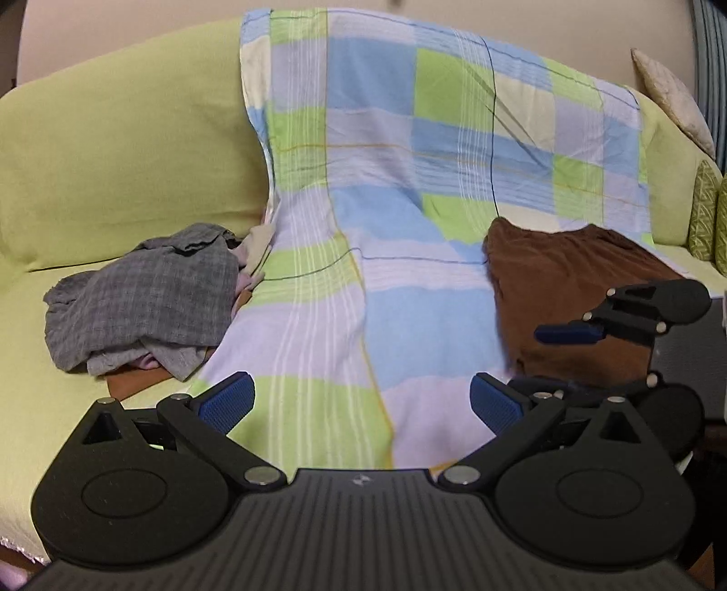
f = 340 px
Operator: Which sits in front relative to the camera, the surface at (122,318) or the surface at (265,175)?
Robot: surface at (122,318)
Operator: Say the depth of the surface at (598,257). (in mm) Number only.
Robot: 469
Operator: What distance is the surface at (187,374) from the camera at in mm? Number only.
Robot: 292
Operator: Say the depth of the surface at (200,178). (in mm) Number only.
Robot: 542
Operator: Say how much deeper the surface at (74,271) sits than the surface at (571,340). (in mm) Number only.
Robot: 309
